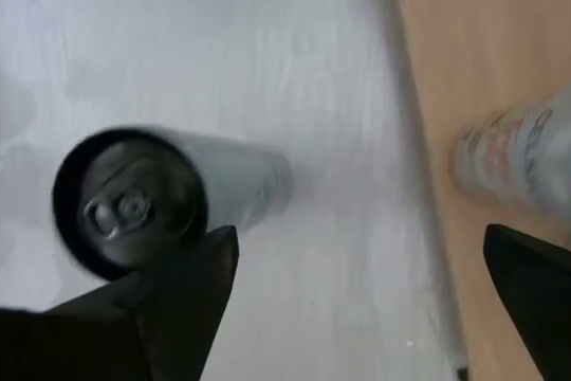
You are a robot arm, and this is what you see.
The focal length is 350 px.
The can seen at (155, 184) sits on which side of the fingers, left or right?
left
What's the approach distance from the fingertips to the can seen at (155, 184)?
1.3 cm
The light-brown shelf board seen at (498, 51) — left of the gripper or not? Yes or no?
no
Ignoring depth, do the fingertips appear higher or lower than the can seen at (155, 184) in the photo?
lower
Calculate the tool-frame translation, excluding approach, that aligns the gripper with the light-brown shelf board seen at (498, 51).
right by 9.2 cm and up by 6.1 cm
